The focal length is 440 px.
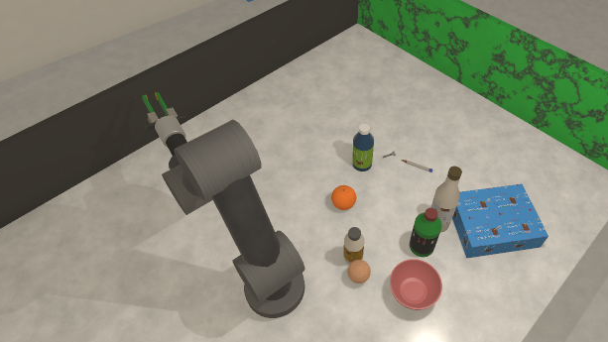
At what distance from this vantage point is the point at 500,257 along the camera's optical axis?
1090 mm

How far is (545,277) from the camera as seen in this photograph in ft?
3.442

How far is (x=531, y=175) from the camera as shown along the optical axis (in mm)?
1235

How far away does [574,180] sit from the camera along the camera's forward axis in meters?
1.214

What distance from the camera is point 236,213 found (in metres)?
0.853

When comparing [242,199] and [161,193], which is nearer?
[242,199]

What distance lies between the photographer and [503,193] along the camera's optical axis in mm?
1134

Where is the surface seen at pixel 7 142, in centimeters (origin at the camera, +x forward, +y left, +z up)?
(112.7, 70.2, 7.0)

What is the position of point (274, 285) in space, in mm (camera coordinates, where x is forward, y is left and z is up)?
(942, 61, -241)

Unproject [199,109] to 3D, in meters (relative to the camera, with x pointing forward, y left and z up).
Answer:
(1.461, 0.334, 0.200)

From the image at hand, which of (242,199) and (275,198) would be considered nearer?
(242,199)

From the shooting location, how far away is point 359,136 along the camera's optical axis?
1.192 meters

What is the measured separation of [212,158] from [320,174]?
0.551 metres

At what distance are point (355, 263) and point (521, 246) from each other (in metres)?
0.431

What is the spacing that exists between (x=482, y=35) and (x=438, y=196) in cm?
59.8

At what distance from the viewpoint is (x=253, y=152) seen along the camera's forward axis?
2.641ft

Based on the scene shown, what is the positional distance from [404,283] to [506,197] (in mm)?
361

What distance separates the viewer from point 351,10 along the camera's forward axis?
1.670m

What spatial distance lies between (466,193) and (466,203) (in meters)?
0.032

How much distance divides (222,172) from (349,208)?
0.490 m
